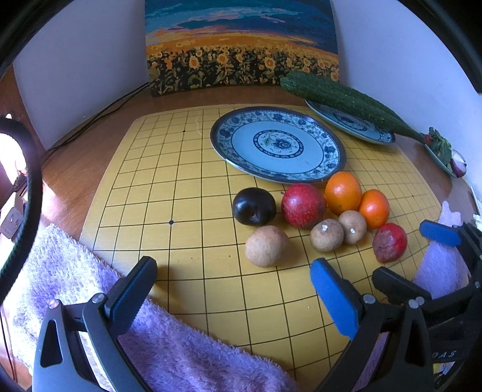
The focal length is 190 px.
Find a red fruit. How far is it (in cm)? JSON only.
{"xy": [303, 204], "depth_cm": 11.2}
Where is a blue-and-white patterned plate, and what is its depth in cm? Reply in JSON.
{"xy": [276, 144], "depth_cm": 18.8}
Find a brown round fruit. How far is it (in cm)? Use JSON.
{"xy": [354, 223], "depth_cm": 10.8}
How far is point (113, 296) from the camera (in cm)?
6.2
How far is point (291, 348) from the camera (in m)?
0.081
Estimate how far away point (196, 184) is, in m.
0.158
